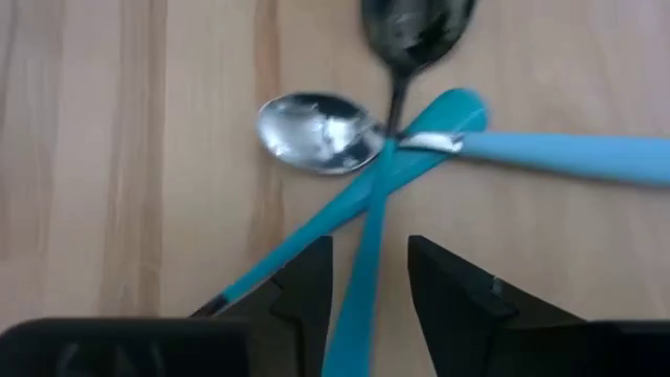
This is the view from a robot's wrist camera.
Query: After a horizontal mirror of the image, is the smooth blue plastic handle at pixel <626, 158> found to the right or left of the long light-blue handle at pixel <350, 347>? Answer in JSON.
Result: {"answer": "left"}
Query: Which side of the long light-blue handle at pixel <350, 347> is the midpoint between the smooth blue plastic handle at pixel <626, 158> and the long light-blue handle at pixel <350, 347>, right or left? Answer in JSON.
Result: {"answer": "right"}
